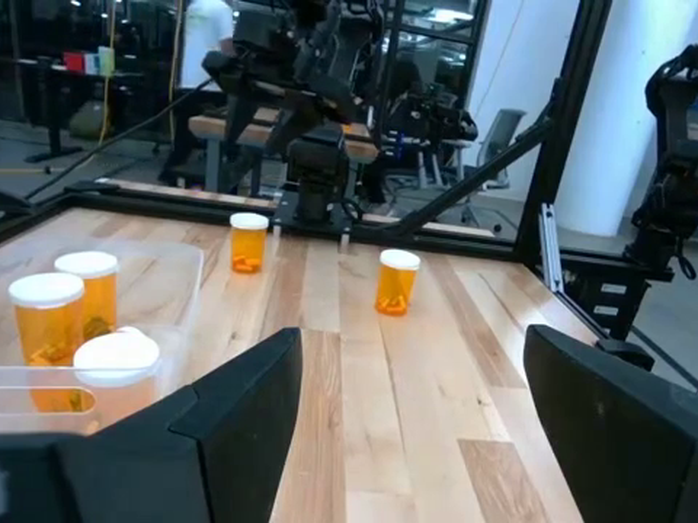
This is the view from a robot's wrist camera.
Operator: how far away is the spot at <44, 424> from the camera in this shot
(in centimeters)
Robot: Around 27.7 centimeters
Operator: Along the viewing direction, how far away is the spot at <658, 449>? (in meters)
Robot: Around 0.060 meters
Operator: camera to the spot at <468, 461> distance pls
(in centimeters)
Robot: Around 34.0 centimeters
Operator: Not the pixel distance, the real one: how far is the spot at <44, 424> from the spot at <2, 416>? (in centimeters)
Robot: Around 2.1 centimeters
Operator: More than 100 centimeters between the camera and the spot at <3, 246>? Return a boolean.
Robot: False
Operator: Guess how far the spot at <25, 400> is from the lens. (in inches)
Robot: Around 10.6 inches
